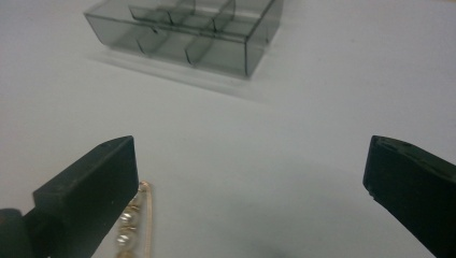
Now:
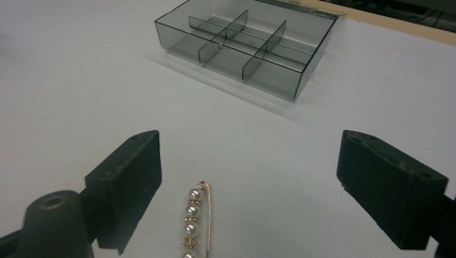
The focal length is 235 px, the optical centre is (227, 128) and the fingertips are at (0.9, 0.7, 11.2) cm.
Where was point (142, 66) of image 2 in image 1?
[83, 66]
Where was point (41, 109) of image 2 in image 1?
out of view
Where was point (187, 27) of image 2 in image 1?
[130, 19]
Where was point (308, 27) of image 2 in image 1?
[257, 1]
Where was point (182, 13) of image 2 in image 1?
[121, 4]
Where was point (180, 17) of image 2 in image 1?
[119, 9]
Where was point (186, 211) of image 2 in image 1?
[120, 219]
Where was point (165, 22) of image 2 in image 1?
[99, 14]
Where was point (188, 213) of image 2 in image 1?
[121, 221]
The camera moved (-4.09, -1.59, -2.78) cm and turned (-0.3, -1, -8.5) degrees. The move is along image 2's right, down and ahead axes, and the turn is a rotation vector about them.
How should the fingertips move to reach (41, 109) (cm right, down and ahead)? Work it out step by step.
Match in image 1: out of view, so can't triangulate
Depth ≈ 24.6 cm
Right of the camera ≈ -19.7 cm
Down from the camera ≈ -2.1 cm
From the fingertips = (right, down, depth) - fingertips = (-19.7, -2.1, 24.6) - (0.9, 0.7, 11.2) = (-20.6, -2.8, 13.4) cm
If I closed now, would that point be between the fingertips? no
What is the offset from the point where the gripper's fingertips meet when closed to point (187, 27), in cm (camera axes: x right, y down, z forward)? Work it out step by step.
Match in image 1: (130, 19)
Lens distortion: small
Corrected for the turn = (130, 19) rotated by (0.3, 1, 8.5) degrees = (152, 5)
Parallax in x = 152 - 187 = -35 px
Pixels from centre = 152 - 227 = -75 px
Depth = (focal length * move right - pixels from centre * move ahead) / parallax = (235 * (-4.09) - (-75) * (-2.78)) / (-35) = (-961.15 - 208.5) / (-35) = -1169.65 / (-35) = 33.4 cm
Right of the camera = (x - centre x) * depth / focal length = (187 - 227) * 33.4 / 235 = -5.7 cm
Down from the camera = (y - centre y) * depth / focal length = (27 - 128) * 33.4 / 235 = -14.4 cm
From the fingertips = (right, down, depth) - fingertips = (-5.7, -14.4, 33.4) - (0.9, 0.7, 11.2) = (-6.6, -15.1, 22.2) cm
If I closed now, would that point be between the fingertips? no
